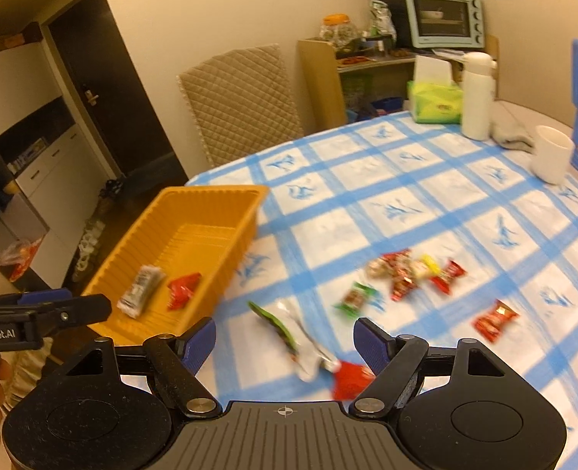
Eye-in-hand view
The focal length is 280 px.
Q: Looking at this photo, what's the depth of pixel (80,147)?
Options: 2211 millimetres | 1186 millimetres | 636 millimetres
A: 2211 millimetres
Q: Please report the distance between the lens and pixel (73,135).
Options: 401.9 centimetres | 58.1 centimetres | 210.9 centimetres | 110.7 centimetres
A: 210.9 centimetres
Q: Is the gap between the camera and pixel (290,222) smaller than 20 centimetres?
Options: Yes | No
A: No
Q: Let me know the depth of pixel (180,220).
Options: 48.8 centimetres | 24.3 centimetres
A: 48.8 centimetres
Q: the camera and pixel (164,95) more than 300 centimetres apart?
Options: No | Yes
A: No
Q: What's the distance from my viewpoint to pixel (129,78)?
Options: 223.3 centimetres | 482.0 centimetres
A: 223.3 centimetres
